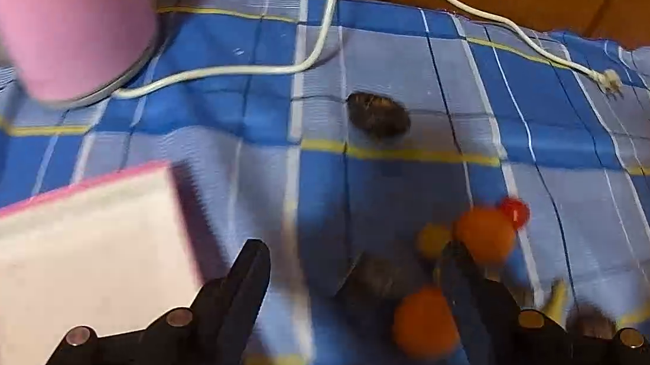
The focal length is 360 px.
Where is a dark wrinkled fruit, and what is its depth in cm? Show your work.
Pixel: (377, 116)
Endpoints: (347, 110), (410, 123)
Size in pixels = √((410 − 347)² + (123 − 110)²) = 64 px
Real size ≈ 4.7 cm
Depth = focal length × real size / size in pixels = 360 × 4.7 / 64 = 26.4 cm
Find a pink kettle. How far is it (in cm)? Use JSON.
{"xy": [68, 12], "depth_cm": 18.5}
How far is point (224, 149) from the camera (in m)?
0.230
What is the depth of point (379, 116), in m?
0.259
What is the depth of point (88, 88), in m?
0.234
